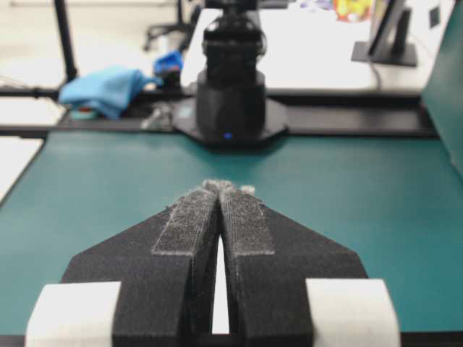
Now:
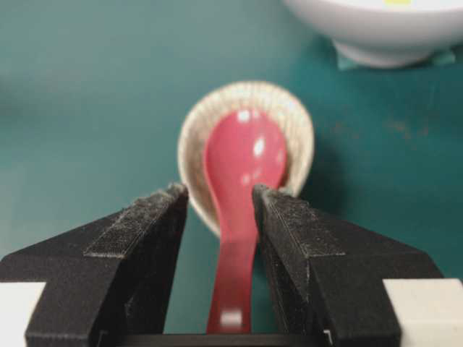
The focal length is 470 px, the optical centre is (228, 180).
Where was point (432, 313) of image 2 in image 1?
on the gripper
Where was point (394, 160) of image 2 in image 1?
out of view
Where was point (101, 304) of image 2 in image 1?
on the gripper
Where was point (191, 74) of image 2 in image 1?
out of view
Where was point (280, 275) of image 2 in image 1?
on the gripper
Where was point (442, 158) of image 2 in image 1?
out of view
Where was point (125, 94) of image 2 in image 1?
out of view
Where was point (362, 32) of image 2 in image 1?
out of view
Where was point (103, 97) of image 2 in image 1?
out of view
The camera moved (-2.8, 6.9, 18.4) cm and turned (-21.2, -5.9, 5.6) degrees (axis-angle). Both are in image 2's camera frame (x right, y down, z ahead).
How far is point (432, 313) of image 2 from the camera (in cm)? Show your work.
Match in image 1: it moves with the camera, so can't triangulate
Estimated depth ≈ 7.6 cm
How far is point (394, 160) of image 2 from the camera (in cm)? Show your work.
Match in image 1: out of view, so can't triangulate
Estimated depth ≈ 23.7 cm
